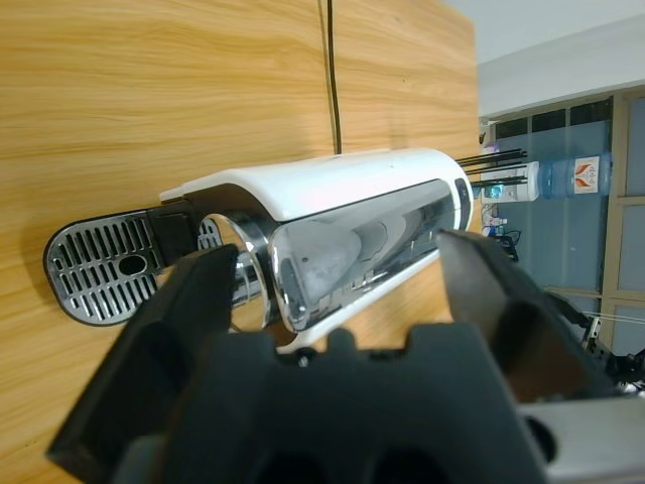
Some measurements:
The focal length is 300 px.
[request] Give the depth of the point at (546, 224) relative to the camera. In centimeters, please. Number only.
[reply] 229.7
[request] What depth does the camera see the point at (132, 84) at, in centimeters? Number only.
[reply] 25.4
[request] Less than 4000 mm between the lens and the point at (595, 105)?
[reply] yep
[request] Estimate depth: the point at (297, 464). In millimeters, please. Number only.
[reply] 40
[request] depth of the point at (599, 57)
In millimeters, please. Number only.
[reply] 1322
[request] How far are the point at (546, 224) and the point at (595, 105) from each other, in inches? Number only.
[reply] 32.8
